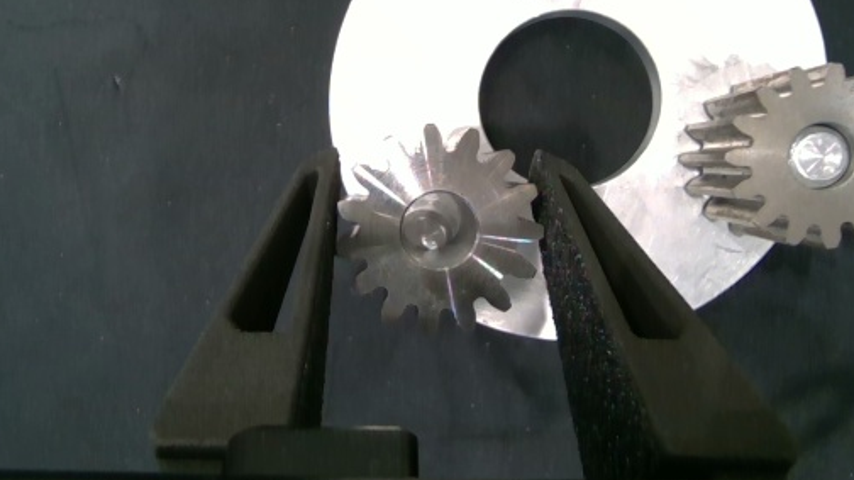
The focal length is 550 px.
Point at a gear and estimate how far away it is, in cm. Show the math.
Location: (800, 163)
Opposite edges: (797, 243), (805, 72)
Span in the image = √((805 − 797)² + (243 − 72)²) = 171 px
Actual span ≈ 4.0 cm
Distance from the camera = focal length × actual span ÷ span in the image = 550 × 4.0 ÷ 171 = 12.9 cm
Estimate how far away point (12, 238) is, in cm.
18.2
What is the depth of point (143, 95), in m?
0.175
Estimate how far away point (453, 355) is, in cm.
16.9
